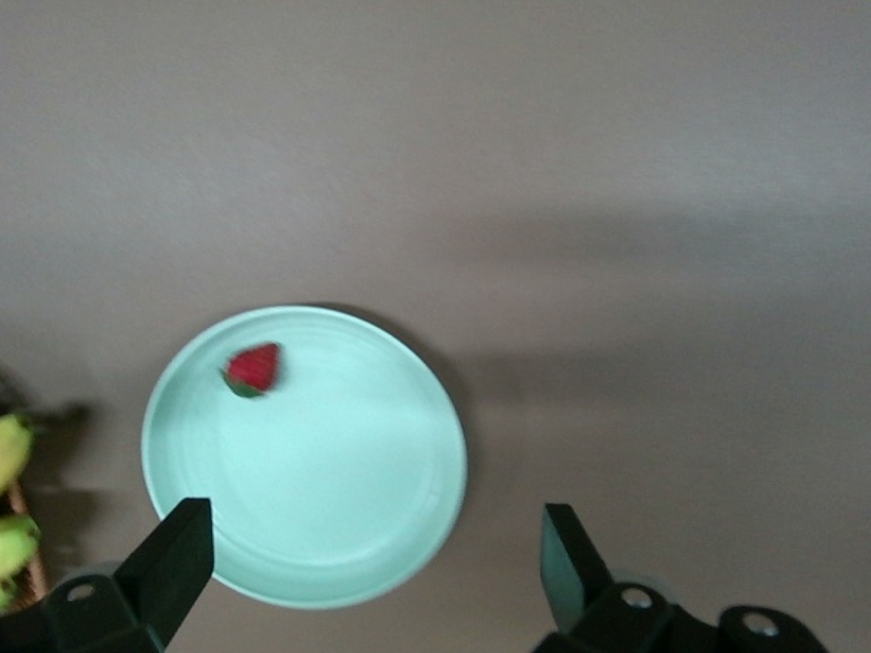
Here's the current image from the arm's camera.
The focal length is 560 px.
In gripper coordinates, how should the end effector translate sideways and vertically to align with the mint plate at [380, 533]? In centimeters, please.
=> Left by 1.2cm / down by 9.5cm.
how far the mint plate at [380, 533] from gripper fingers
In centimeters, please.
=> 21.9cm.
